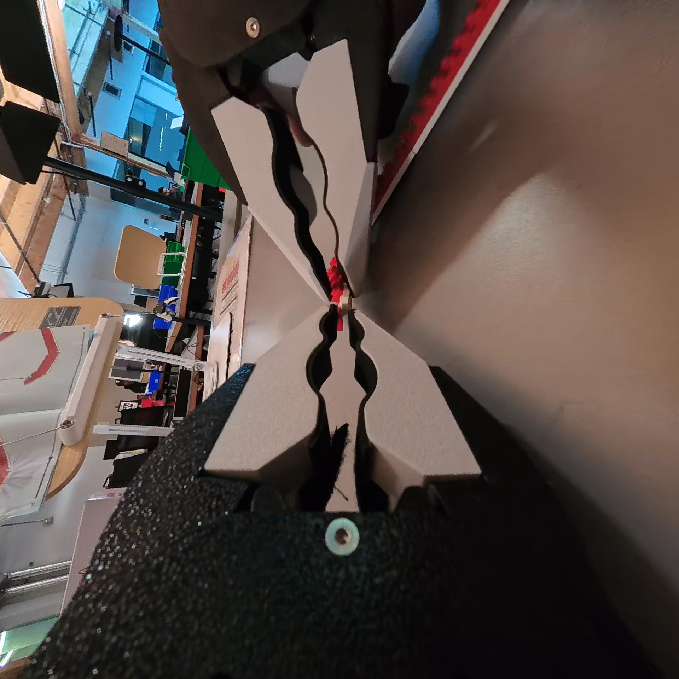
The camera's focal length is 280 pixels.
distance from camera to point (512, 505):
6 cm
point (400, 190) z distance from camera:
16 cm
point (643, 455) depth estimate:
7 cm
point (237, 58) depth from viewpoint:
12 cm
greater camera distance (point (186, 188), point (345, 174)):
point (186, 188)
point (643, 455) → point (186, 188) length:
614 cm
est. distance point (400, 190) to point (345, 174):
5 cm
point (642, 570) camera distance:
7 cm
